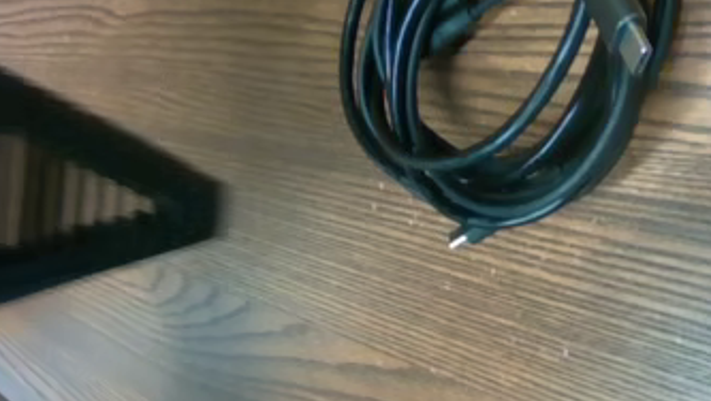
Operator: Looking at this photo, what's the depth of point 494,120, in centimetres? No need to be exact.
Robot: It's roughly 24 centimetres from the lens.
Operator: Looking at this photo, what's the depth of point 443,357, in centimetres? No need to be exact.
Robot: It's roughly 28 centimetres from the lens.
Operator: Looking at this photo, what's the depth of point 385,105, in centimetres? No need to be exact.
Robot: It's roughly 24 centimetres from the lens.
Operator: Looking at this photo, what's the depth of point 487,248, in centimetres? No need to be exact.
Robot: It's roughly 25 centimetres from the lens.
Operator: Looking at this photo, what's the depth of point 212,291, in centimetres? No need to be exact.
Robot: It's roughly 41 centimetres from the lens.
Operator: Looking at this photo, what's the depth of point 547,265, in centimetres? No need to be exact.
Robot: It's roughly 23 centimetres from the lens.
